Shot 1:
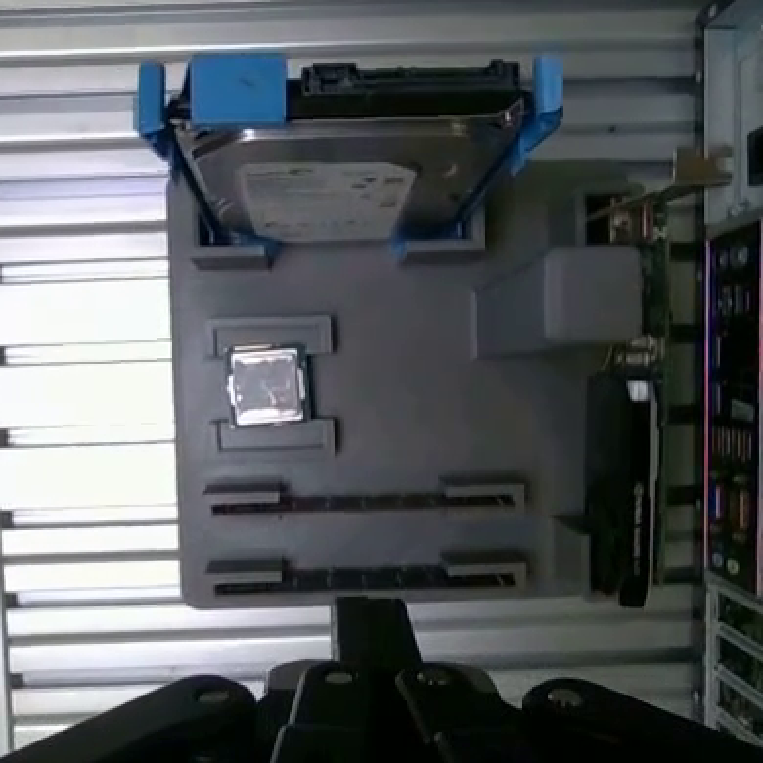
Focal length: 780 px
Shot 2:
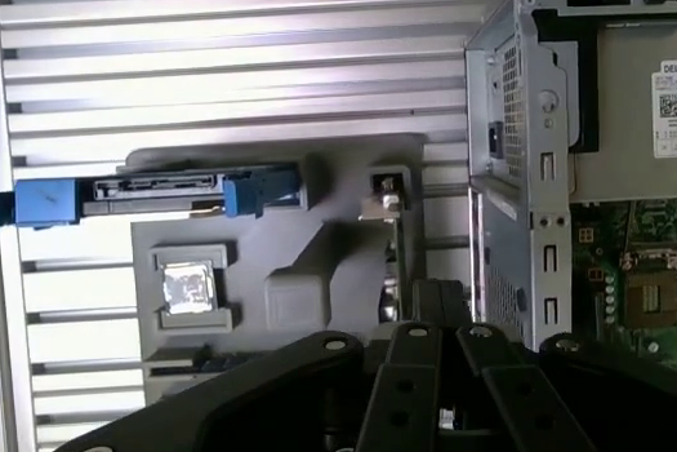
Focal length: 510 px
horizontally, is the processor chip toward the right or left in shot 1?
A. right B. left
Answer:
B
